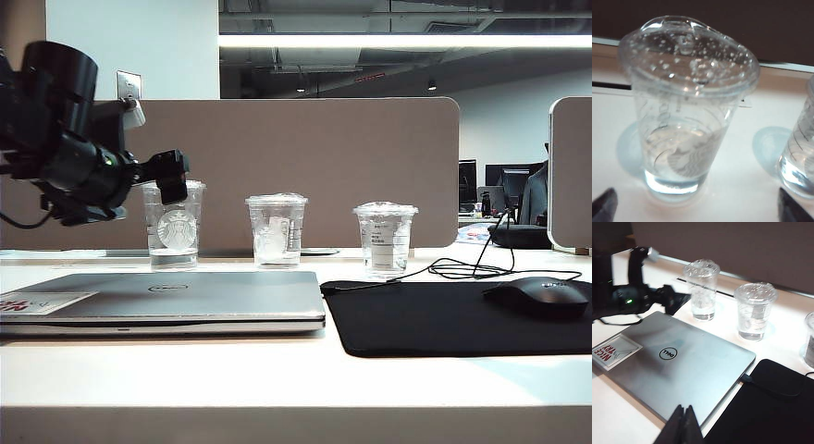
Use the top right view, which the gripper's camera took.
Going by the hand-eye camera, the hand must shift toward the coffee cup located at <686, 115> up.
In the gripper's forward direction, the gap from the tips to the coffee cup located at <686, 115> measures 0.051 m.
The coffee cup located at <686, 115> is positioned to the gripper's left.
